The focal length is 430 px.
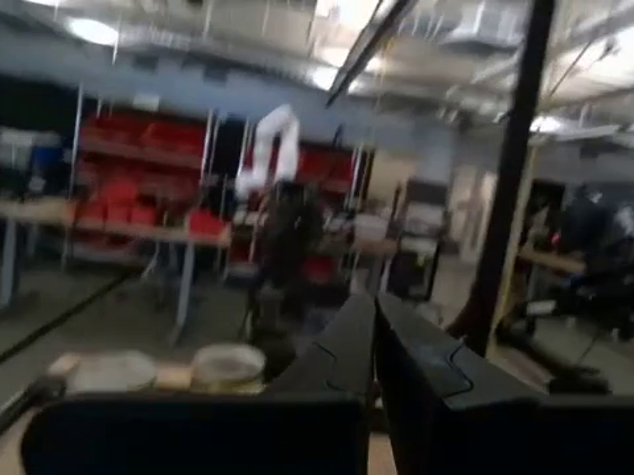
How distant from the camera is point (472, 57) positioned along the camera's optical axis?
4.571 m

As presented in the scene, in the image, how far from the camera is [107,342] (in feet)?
9.856

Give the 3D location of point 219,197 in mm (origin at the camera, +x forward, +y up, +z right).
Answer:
(4572, 422, -1014)

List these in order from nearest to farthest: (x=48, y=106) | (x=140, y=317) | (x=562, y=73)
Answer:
(x=140, y=317) < (x=562, y=73) < (x=48, y=106)

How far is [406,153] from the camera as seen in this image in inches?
200.48

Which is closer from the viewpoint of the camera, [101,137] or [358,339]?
[358,339]

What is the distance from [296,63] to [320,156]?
3.567 feet

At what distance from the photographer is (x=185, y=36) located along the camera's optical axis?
480.7cm

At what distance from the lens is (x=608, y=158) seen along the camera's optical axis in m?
4.607

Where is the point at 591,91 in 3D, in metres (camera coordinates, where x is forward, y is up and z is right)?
(4.272, 1.520, 2.853)

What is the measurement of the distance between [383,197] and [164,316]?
2791 mm

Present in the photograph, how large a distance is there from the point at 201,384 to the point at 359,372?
14.22 inches

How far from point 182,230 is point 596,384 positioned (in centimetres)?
295.9

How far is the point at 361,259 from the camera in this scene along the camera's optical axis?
276.1 cm

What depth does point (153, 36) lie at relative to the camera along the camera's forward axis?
4.809 m

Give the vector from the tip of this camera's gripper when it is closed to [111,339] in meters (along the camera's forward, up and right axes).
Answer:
(2.952, -0.699, -1.452)

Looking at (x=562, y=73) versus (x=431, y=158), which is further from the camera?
(x=431, y=158)

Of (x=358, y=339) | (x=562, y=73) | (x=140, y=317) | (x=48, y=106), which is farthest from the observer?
(x=48, y=106)

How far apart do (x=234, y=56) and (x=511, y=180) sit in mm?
4789

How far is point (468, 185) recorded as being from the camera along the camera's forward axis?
5.119 meters

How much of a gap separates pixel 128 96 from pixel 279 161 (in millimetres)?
3300

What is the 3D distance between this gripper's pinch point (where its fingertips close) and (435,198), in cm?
525.1

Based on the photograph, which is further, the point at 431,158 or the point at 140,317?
the point at 431,158

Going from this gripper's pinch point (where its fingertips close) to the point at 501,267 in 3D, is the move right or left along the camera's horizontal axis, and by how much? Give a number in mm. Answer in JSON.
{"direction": "right", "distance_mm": 312}

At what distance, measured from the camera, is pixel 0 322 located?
3.033 metres

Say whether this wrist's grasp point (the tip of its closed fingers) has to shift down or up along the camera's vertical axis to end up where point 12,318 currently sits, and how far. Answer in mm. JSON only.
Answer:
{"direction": "down", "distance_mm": 559}

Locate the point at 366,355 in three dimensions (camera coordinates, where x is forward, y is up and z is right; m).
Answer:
(0.070, -0.019, 0.008)
